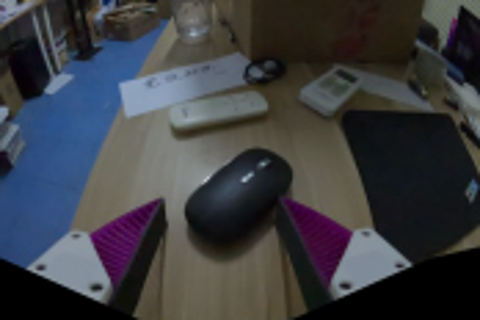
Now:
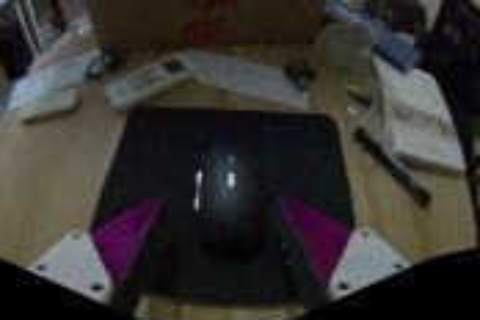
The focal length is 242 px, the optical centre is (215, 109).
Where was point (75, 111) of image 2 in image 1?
[269, 117]
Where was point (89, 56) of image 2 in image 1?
[234, 61]
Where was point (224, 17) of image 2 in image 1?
[366, 38]
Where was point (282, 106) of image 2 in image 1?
[422, 110]
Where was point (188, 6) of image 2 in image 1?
[346, 24]
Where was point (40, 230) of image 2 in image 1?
hidden
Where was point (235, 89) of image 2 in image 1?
[393, 98]
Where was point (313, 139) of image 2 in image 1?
[449, 129]
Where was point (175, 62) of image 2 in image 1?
[343, 73]
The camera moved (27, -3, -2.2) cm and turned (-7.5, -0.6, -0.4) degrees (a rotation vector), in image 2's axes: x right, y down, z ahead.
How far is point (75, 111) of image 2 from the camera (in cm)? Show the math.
Same point in image 1: (269, 117)
Lens distortion: too large to triangulate
Depth ≈ 30.9 cm
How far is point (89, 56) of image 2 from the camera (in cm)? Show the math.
Same point in image 1: (234, 61)
Lens distortion: too large to triangulate
Depth ≈ 41.1 cm
